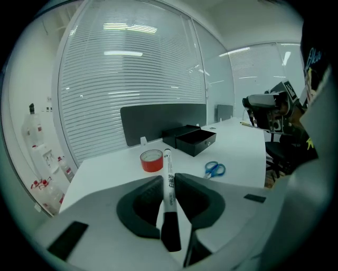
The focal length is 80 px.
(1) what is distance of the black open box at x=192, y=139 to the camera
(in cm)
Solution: Roughly 50.5 centimetres from the viewpoint.
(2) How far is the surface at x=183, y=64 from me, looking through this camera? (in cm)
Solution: Somewhere near 56.9 centimetres.
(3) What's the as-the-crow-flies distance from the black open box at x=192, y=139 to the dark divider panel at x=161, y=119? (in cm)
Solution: It's about 24.7 centimetres.
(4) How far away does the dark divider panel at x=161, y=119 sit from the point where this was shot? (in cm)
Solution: Somewhere near 53.3 centimetres.
